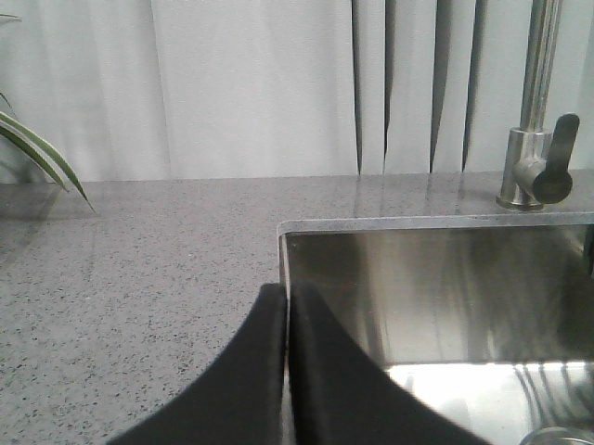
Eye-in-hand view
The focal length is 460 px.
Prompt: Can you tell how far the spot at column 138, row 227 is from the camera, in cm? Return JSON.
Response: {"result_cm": 51.4}

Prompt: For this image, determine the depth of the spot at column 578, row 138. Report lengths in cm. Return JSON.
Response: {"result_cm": 66.4}

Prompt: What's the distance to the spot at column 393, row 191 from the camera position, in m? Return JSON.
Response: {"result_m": 0.612}

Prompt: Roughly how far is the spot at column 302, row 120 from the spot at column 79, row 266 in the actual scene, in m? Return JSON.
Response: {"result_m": 0.360}

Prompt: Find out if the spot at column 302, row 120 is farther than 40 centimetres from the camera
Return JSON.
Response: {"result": true}

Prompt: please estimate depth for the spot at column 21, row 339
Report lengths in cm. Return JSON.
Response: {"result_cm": 32.2}

